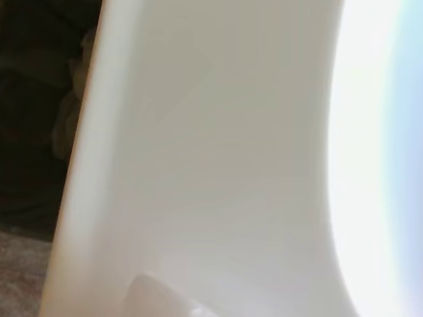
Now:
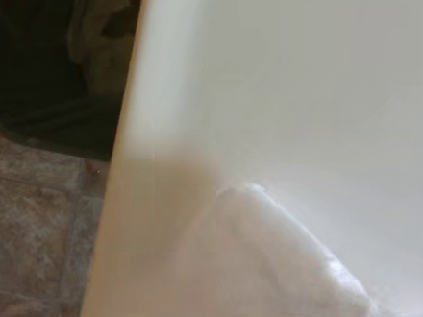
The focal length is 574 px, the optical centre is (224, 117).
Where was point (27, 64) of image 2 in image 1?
[14, 160]
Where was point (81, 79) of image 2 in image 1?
[63, 171]
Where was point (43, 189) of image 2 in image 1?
[25, 275]
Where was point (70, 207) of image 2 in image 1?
hidden
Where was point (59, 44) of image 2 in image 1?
[44, 141]
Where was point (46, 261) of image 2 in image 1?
out of view
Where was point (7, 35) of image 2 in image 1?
out of view
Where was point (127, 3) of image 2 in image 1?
hidden
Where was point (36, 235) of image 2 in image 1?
out of view
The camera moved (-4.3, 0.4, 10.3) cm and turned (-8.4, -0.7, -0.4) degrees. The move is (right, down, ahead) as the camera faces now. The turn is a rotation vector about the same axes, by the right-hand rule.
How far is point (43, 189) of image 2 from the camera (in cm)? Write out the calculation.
In image 1: (25, 275)
Lens distortion: small
Corrected for the turn = (25, 275) rotated by (8.4, 0.7, 0.4) degrees = (38, 186)
Parallax in x = 38 − 43 = -5 px, too small to triangulate
Depth by eye ≈ 101.9 cm
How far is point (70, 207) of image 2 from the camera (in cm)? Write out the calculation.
In image 1: hidden, so can't triangulate
Depth by eye ≈ 102.0 cm
